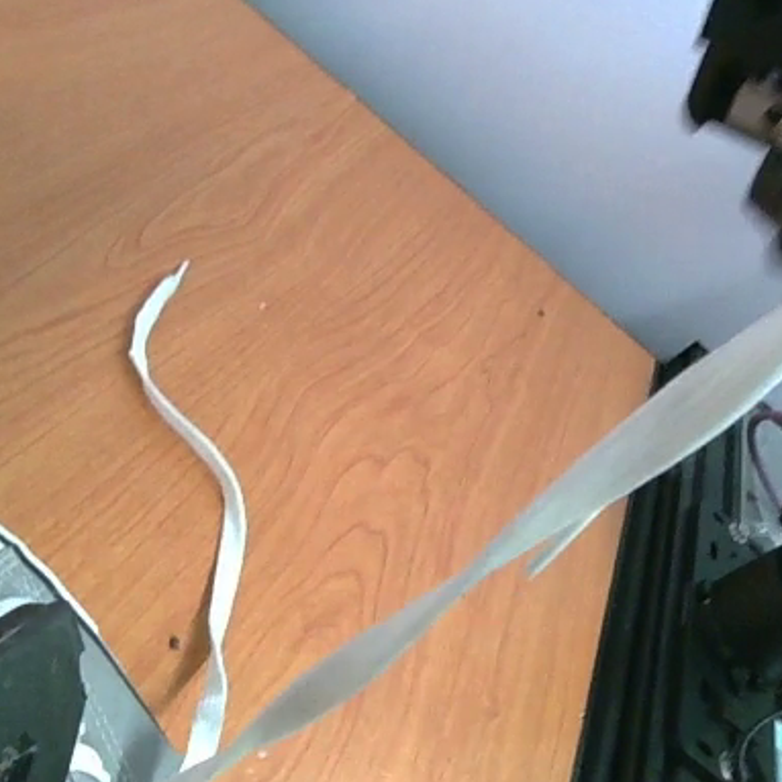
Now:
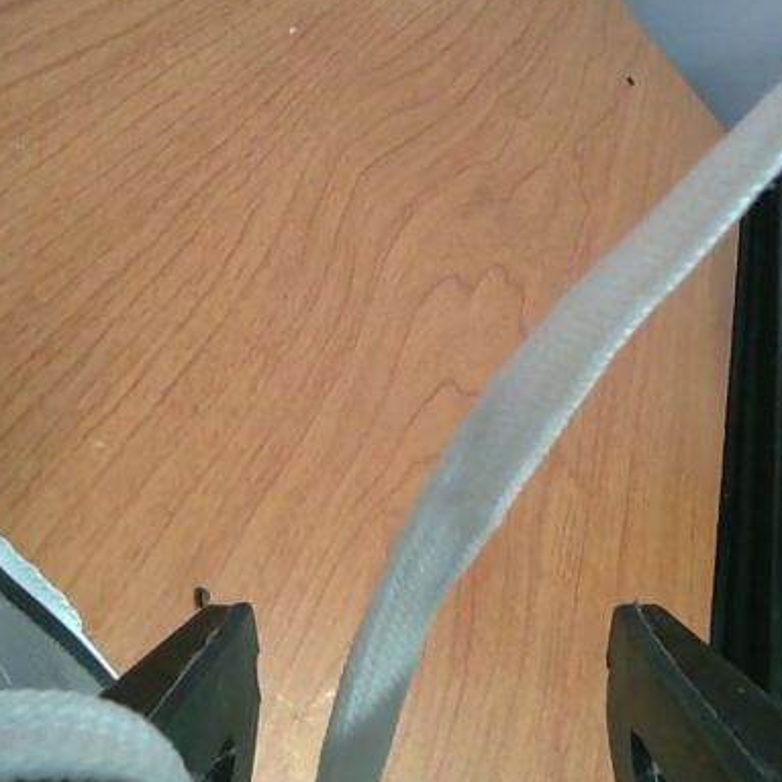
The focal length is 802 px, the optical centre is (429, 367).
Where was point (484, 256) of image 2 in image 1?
[397, 442]
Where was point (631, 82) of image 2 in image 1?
[542, 314]
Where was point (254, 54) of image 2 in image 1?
[235, 322]
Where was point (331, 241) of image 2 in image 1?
[279, 434]
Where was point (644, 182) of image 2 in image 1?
[547, 386]
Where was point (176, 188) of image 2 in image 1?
[178, 405]
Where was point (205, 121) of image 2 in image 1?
[199, 365]
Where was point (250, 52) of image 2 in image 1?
[232, 321]
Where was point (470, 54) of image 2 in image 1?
[398, 307]
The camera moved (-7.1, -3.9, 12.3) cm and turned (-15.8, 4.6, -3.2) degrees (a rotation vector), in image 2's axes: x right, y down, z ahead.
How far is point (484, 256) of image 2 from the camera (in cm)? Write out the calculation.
Same point in image 1: (397, 442)
Lens distortion: small
Without the rotation = (397, 442) rotated by (15.8, -4.6, 3.2) degrees = (333, 215)
Shift in x = 333 - 484 = -151 px
Pixels from centre = 333 - 429 = -96 px
Depth = (focal length * move right - pixels from centre * move ahead) / shift = (802 * (-7.1) - (-96) * 12.3) / (-151) = (-5694.2 - (-1180.8)) / (-151) = -4513.4 / (-151) = 29.9 cm
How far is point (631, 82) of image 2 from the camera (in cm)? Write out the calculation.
Same point in image 1: (542, 314)
Lens distortion: small
Without the rotation = (542, 314) rotated by (15.8, -4.6, 3.2) degrees = (490, 88)
Shift in x = 490 - 631 = -141 px
Pixels from centre = 490 - 429 = 61 px
Depth = (focal length * move right - pixels from centre * move ahead) / shift = (802 * (-7.1) - 61 * 12.3) / (-141) = (-5694.2 - 750.3) / (-141) = -6444.5 / (-141) = 45.7 cm
